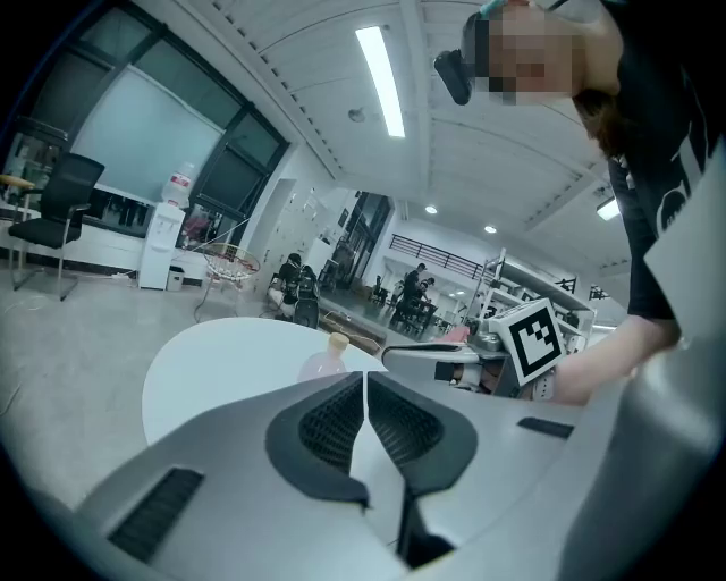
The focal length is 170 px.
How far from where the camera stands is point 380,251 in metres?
5.365

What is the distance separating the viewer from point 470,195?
2.364m

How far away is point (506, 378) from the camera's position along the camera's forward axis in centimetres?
12.3

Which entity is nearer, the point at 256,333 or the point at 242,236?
the point at 256,333

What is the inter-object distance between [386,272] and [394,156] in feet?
11.685

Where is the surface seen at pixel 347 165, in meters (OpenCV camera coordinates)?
(-0.302, -2.469, 2.924)

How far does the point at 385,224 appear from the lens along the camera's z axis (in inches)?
208.05

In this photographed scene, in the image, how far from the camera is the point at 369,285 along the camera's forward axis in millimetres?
5398

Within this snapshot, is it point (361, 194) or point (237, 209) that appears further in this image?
point (361, 194)

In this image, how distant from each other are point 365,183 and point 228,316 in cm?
320.5

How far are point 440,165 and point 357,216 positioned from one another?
9.338ft

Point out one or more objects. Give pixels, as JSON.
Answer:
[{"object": "jar", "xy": [328, 356]}]

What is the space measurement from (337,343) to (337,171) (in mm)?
3887

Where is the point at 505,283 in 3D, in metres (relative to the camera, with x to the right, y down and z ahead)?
(1.935, -0.101, 1.942)

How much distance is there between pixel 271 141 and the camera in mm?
2070

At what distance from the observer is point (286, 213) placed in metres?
2.172

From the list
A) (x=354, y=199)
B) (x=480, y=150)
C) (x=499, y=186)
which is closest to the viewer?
(x=480, y=150)

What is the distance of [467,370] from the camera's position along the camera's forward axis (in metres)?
0.150
